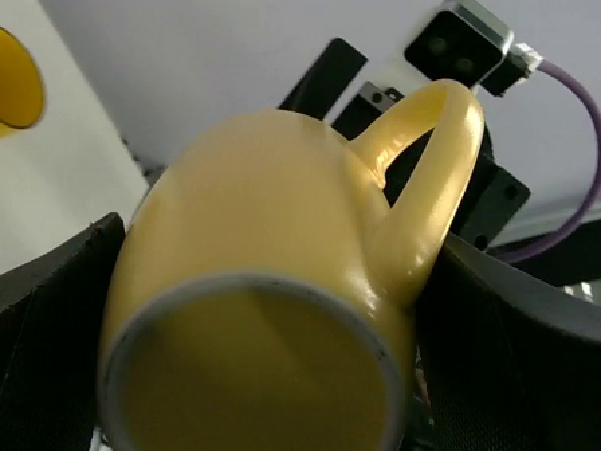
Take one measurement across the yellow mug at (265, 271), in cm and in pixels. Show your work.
Physical span ≈ 5.8 cm
Opposite edges: (127, 235), (411, 311)
Apparent span = √((411 - 127)² + (311 - 235)²) = 294 px
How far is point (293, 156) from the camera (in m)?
0.113
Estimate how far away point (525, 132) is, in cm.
74.8
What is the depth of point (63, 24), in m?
0.716
